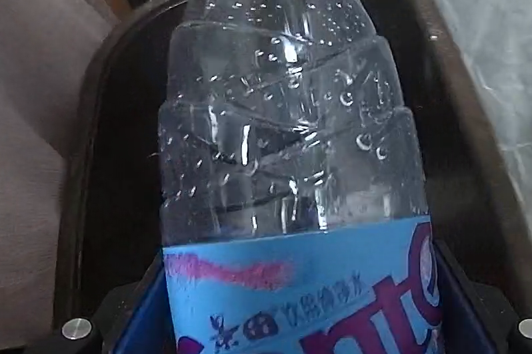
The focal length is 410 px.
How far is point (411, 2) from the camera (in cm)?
20.8
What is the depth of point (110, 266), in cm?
19.7
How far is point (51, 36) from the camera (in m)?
0.202
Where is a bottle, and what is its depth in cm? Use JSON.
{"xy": [302, 280], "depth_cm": 7.4}
